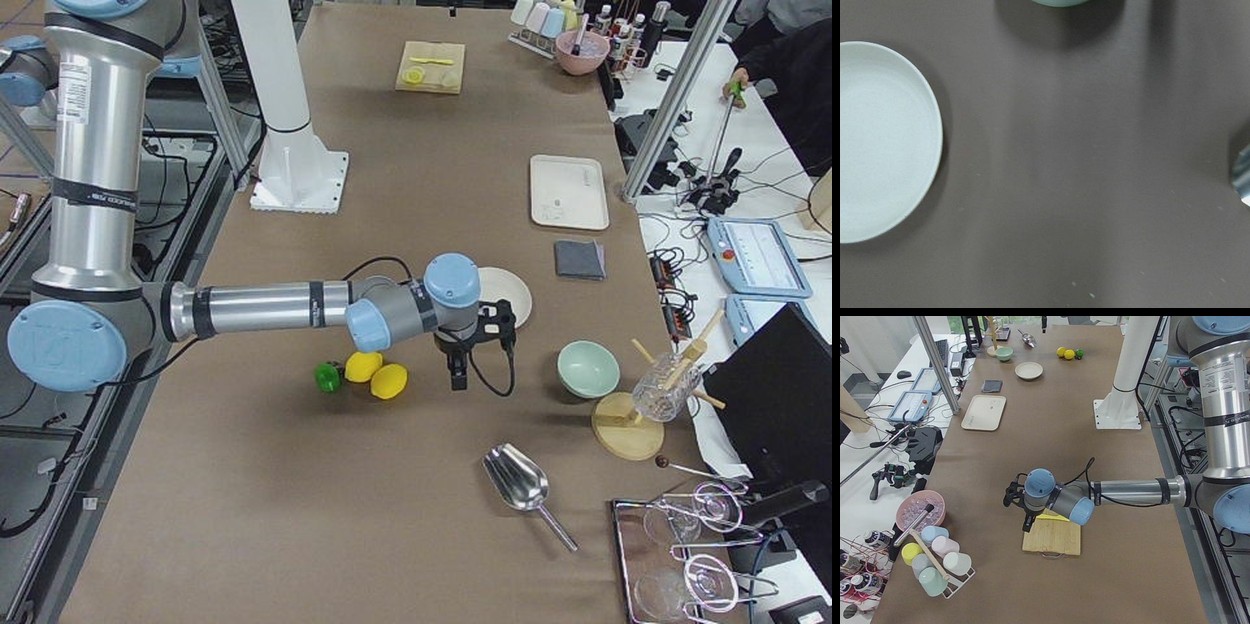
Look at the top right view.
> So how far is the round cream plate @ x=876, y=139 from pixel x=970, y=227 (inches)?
5.4
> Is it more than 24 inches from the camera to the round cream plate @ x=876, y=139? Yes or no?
no
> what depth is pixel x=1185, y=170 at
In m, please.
0.299
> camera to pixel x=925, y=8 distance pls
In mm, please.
355
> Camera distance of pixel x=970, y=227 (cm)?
32.4
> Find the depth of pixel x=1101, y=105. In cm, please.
31.6
